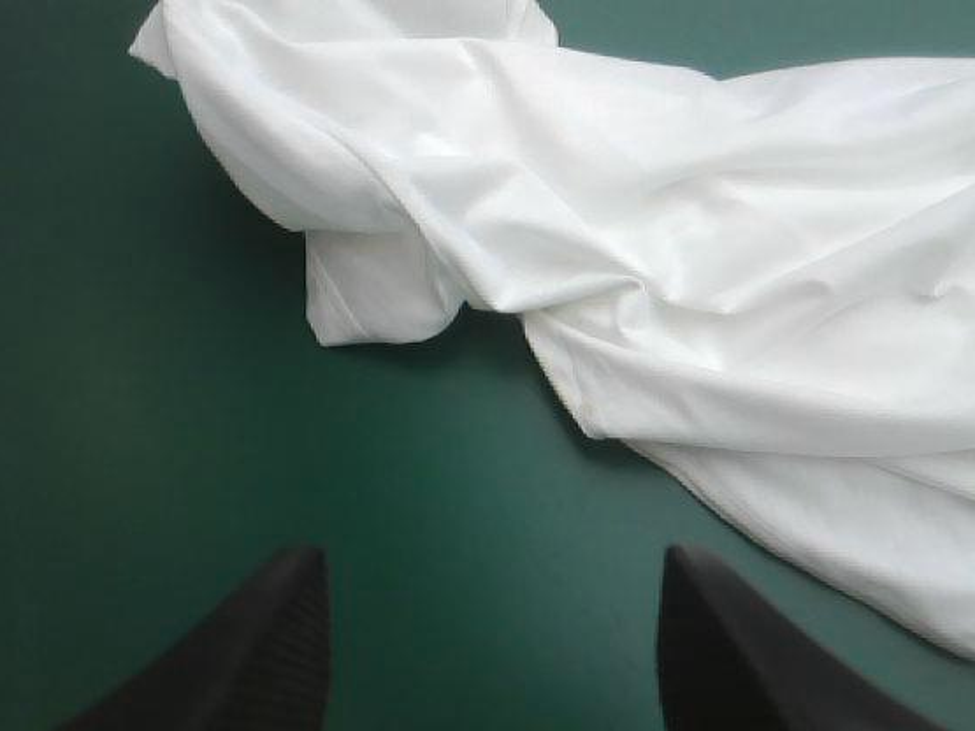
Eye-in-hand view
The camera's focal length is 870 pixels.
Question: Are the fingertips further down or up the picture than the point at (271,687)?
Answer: up

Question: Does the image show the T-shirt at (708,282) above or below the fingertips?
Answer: above

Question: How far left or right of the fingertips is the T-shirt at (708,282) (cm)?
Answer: right: 8.6

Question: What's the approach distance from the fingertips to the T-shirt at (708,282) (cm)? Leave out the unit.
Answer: 23.0

